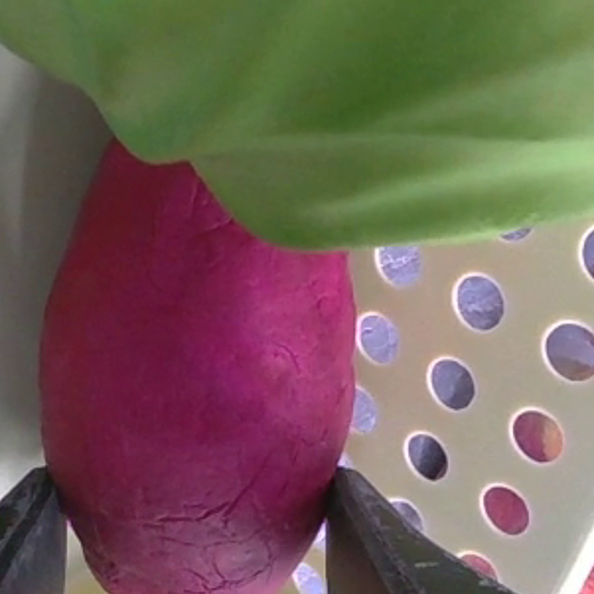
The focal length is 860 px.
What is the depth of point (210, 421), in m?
0.118
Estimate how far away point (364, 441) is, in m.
0.147
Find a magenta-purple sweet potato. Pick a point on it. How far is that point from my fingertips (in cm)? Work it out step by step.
Where the fingertips would meet: at (197, 482), depth ≈ 14.9 cm
Magenta-purple sweet potato: at (198, 318), depth ≈ 11.4 cm
Forward = object depth - fingertip depth = 11.4 - 14.9 = -3.5 cm
Right of the fingertips ≈ 0.1 cm
Down from the fingertips ≈ -2.6 cm
Total distance = √(forward² + right² + down²) = √((-3.5)² + 0.1² + (-2.6)²) = 4.4 cm
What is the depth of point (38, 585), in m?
0.110
